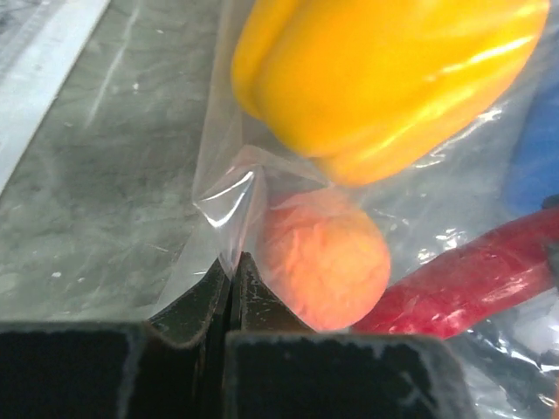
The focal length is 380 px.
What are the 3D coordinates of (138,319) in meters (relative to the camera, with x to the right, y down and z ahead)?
(-0.076, 0.059, 0.196)

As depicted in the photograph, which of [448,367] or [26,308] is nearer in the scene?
[448,367]

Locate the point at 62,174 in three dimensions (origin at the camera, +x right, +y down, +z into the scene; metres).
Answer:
(-0.086, -0.014, 0.144)

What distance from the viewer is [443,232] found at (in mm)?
241

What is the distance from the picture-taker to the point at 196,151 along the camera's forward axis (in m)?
0.175

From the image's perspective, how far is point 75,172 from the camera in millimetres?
147

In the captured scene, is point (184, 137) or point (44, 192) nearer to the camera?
point (44, 192)

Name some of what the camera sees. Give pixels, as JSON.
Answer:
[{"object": "pepper", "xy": [383, 78]}, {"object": "peach", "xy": [325, 257]}]

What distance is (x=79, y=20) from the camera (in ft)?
0.407

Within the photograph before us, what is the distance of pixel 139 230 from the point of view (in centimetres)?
17.4

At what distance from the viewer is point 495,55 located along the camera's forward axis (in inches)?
4.25

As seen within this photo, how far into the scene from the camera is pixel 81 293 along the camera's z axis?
171 millimetres

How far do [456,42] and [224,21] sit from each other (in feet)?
0.304

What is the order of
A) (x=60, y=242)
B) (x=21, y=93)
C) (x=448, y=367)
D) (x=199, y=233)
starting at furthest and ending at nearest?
(x=199, y=233) → (x=60, y=242) → (x=21, y=93) → (x=448, y=367)

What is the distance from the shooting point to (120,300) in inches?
7.30

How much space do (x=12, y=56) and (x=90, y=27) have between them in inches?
1.07

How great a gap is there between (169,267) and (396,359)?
176 millimetres
